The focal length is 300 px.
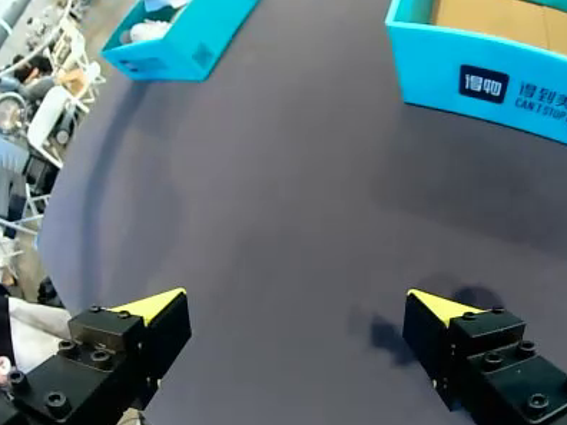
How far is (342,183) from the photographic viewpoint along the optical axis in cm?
37.6

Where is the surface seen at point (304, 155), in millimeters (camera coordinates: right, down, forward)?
(29, -80, 414)

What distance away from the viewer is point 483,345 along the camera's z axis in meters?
0.064

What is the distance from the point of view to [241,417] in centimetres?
34.8

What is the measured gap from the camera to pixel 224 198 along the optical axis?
1.497 ft

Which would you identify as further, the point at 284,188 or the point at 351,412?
the point at 284,188

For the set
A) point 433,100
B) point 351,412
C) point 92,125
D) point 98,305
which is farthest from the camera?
point 92,125

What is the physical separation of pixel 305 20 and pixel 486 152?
413mm

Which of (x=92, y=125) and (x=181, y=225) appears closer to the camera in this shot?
(x=181, y=225)

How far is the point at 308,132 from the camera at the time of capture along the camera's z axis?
1.380ft

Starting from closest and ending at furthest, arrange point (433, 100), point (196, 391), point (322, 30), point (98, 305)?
point (433, 100)
point (196, 391)
point (322, 30)
point (98, 305)

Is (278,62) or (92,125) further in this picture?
(92,125)

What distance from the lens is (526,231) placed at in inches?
10.14

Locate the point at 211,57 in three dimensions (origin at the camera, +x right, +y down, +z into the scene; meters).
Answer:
(-0.155, -0.319, 0.557)

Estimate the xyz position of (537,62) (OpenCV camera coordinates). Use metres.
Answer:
(0.234, -0.133, 0.176)

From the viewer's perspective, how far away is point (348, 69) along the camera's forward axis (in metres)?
0.420

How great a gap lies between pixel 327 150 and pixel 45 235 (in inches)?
38.23

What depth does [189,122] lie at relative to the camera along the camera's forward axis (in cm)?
54.9

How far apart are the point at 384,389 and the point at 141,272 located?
1.435 ft

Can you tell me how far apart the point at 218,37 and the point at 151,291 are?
1.701 feet

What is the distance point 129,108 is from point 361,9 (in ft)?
2.032

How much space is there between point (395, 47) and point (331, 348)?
347 millimetres

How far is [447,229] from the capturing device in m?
0.303
